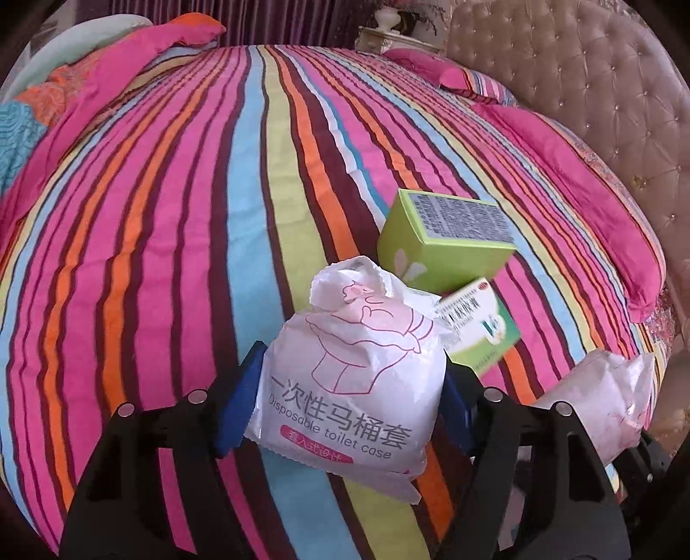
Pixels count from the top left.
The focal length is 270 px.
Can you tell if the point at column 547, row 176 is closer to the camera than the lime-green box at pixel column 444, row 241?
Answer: no
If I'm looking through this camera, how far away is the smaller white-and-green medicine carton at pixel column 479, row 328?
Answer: Roughly 14.9 cm from the viewpoint.
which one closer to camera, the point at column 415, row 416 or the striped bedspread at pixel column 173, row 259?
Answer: Should be the point at column 415, row 416.
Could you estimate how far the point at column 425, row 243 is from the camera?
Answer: Roughly 13.5 cm from the viewpoint.
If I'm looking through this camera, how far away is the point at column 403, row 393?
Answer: Close to 7.3 cm.
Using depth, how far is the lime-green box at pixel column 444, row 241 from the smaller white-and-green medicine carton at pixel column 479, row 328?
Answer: I get 6.0 cm.
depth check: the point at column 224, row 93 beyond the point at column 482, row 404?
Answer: yes
